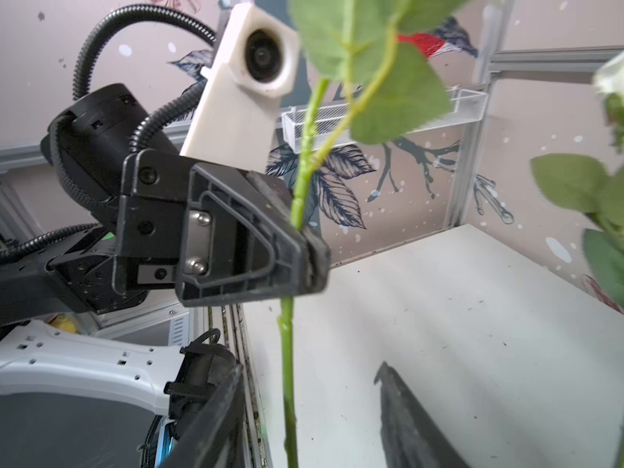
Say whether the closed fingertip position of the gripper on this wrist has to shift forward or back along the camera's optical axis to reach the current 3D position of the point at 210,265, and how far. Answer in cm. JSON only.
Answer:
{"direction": "forward", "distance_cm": 3.0}

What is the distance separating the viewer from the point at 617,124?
6.34 inches

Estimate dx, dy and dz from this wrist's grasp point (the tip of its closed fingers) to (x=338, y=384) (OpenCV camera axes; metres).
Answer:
(0.047, 0.194, 0.362)

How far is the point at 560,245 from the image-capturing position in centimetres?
61.2

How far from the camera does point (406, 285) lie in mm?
629

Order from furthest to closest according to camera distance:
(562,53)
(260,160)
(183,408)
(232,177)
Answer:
(562,53) > (183,408) > (260,160) > (232,177)

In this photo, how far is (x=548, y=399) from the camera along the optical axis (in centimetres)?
41.1

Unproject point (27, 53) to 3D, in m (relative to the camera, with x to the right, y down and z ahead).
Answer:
(-0.427, -0.253, 0.391)

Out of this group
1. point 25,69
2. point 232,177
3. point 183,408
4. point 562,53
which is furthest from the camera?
point 562,53

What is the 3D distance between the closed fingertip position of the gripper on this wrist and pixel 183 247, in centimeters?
8.2

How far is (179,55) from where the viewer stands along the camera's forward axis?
0.450 metres

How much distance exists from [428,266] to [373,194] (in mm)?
227

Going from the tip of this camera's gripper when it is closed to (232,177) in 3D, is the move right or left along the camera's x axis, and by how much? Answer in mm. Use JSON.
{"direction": "left", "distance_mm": 36}

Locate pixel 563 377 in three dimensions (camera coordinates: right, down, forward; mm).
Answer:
(417, 223, 436)

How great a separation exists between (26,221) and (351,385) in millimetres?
665

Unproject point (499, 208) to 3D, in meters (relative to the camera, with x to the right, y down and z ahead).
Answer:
(0.522, -0.066, 0.729)

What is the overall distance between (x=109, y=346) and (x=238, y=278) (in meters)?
0.335

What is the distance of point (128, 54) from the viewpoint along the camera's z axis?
42.7 centimetres

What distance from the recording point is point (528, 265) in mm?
650

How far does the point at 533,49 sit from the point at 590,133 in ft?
0.680

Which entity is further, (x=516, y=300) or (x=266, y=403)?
(x=516, y=300)

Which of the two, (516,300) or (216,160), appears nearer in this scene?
(216,160)

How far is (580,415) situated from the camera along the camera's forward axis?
0.390 metres

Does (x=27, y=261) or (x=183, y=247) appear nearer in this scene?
(x=183, y=247)

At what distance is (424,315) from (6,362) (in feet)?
2.050

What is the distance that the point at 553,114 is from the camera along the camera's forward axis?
0.565 m

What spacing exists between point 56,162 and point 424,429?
0.227 metres
